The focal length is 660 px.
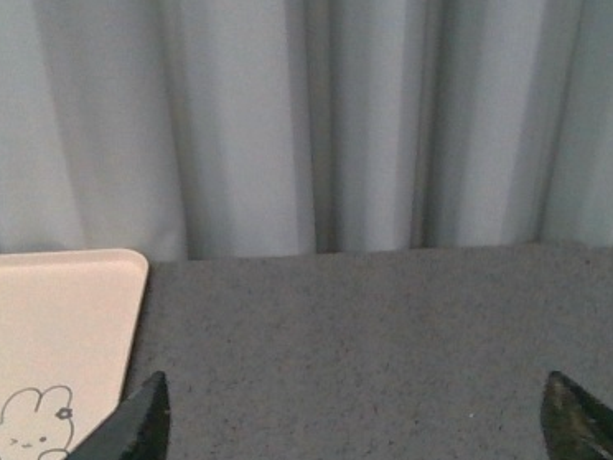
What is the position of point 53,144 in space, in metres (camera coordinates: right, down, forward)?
(-0.212, -0.072, 0.545)

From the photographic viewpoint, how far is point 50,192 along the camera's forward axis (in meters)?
0.574

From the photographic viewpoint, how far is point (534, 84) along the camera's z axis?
56.1cm

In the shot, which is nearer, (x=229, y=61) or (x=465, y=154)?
(x=229, y=61)

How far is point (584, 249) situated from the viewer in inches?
24.73

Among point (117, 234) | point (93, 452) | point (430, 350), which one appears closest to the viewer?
point (93, 452)

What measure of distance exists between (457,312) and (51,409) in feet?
1.073

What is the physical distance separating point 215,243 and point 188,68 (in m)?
0.175

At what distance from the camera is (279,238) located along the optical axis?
2.055 ft

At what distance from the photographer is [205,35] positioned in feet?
1.721

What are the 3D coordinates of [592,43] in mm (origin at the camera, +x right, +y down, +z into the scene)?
(246, -161, 572)

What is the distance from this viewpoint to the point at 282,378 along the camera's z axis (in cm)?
49.0

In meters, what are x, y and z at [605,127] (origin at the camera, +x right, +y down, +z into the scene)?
(0.273, -0.093, 0.605)

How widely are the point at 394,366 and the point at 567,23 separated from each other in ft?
1.041

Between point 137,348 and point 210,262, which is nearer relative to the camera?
point 137,348

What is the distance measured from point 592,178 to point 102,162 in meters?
0.454

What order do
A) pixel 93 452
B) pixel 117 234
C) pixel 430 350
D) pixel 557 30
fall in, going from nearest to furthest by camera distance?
pixel 93 452, pixel 430 350, pixel 557 30, pixel 117 234

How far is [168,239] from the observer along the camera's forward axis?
24.36 inches

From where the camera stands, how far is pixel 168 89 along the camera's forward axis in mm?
551

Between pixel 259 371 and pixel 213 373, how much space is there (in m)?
0.035

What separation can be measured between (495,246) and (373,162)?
150 millimetres

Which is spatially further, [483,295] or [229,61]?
[483,295]

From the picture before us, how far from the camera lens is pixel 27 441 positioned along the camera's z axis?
0.440 m
